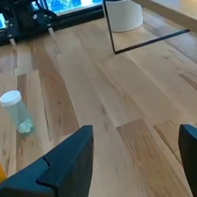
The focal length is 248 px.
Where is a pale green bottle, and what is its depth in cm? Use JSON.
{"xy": [17, 111], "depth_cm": 32.1}
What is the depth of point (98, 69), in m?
0.468
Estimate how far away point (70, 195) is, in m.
0.069
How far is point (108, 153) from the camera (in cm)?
29.2
